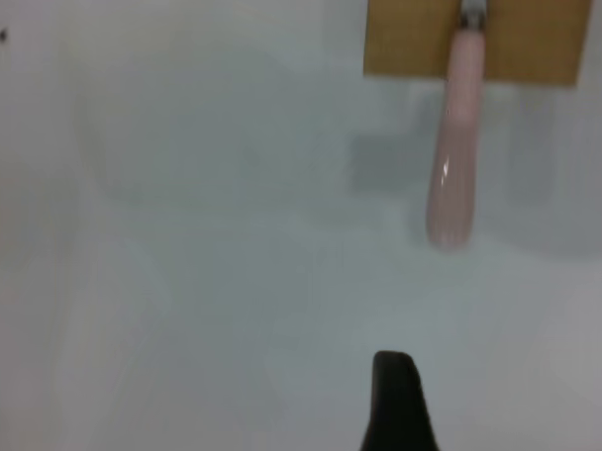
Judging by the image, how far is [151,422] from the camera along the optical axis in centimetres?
29.6

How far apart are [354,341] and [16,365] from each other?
0.565ft

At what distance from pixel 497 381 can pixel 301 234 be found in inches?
3.94

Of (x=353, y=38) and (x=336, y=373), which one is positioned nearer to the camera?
(x=353, y=38)

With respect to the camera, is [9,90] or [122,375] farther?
[122,375]

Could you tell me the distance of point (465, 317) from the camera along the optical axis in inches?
9.46

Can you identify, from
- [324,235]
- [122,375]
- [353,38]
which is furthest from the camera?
[122,375]

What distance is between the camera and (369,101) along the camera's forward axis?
0.217 meters

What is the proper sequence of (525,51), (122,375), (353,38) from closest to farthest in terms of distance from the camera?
(525,51)
(353,38)
(122,375)

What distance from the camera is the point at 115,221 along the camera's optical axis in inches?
10.09

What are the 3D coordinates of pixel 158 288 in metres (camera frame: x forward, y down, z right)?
(0.265, 0.028, -0.063)

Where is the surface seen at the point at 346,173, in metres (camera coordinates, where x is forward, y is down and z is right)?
(0.228, -0.020, 0.017)

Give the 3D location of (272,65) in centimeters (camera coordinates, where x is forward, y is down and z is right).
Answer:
(21.9, -5.8, -1.0)

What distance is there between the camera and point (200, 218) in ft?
0.812

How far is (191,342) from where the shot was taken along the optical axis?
273mm

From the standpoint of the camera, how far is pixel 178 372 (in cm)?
28.1

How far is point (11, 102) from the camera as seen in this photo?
24.5 centimetres

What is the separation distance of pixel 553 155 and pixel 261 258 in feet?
0.382

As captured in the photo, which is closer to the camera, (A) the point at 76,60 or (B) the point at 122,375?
(A) the point at 76,60

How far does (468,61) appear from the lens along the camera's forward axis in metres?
0.177

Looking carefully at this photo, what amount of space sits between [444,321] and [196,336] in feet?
0.357

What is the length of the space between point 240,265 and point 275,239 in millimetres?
20
